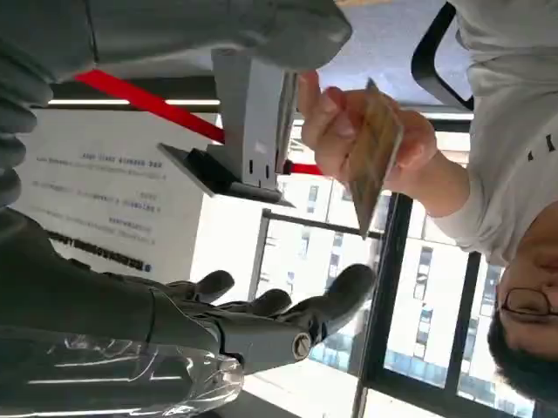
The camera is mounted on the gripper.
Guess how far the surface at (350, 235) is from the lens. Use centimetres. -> ~390.6 centimetres
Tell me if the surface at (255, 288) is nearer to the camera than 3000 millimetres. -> No
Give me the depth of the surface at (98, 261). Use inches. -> ~142.3 inches
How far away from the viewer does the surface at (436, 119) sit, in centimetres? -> ~355.6 centimetres
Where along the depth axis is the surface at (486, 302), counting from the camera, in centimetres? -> ~313.8 centimetres
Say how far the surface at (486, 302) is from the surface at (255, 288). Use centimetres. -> ~227.9 centimetres
